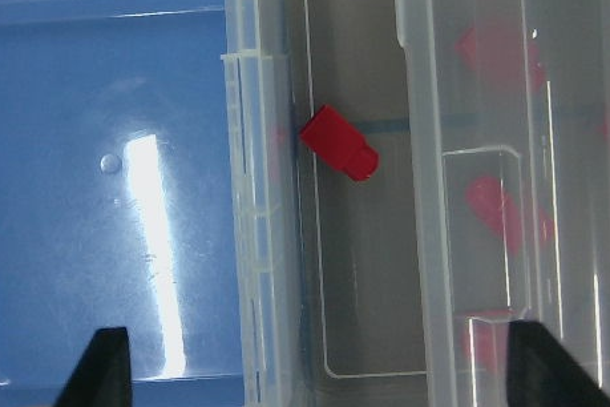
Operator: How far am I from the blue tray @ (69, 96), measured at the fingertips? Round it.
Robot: Around 36 cm
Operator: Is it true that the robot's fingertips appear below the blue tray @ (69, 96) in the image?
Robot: Yes
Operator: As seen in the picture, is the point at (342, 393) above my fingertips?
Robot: No
